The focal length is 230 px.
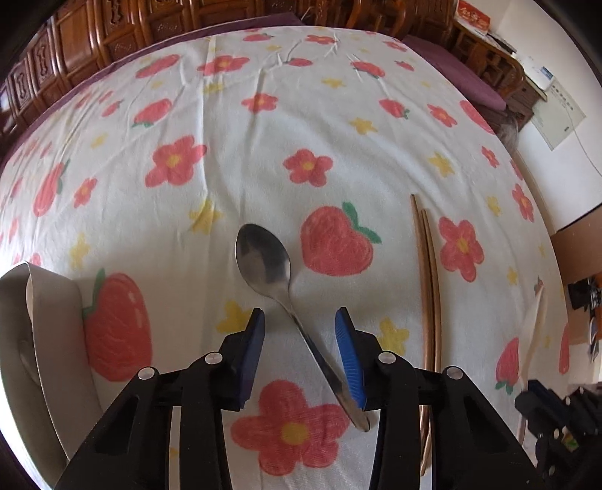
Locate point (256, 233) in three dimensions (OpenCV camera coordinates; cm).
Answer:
(-2.7, -1.4, 13.9)

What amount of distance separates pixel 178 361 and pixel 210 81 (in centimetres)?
28.0

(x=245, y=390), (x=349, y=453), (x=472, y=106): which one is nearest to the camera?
(x=245, y=390)

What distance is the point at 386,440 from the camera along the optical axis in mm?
41

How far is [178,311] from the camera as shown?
0.411 ft

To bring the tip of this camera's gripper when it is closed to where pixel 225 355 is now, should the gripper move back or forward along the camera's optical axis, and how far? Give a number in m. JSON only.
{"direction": "back", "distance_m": 0.051}

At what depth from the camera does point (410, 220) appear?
0.513 ft

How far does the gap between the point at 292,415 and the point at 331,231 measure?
11.7 cm

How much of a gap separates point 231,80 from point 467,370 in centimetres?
35.7

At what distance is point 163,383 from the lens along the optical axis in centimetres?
6.4

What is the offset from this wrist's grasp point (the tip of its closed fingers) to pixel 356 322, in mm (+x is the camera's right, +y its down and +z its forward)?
(34, 5, 1)

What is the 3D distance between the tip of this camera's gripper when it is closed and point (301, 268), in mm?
29

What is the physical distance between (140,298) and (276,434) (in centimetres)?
12.1

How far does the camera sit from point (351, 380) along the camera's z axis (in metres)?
0.081

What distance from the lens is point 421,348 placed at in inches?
5.07

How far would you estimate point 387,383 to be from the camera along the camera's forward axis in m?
0.065

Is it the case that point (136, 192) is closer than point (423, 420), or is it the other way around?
point (423, 420)

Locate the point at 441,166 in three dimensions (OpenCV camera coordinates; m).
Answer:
(0.134, -0.086, 0.179)

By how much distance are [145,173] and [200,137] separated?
56 mm

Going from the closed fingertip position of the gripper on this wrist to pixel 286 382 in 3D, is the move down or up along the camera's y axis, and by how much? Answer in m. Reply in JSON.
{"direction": "down", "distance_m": 0.037}

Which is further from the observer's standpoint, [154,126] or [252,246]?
[154,126]

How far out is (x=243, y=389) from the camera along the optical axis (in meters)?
0.070

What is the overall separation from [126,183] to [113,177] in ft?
0.081

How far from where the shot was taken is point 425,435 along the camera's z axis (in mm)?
107

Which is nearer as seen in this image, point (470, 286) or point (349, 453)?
point (349, 453)

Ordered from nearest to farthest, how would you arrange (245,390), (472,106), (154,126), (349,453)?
(245,390) → (349,453) → (154,126) → (472,106)

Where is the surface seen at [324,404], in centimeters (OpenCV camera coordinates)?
(1.4, 8.6, 11.5)
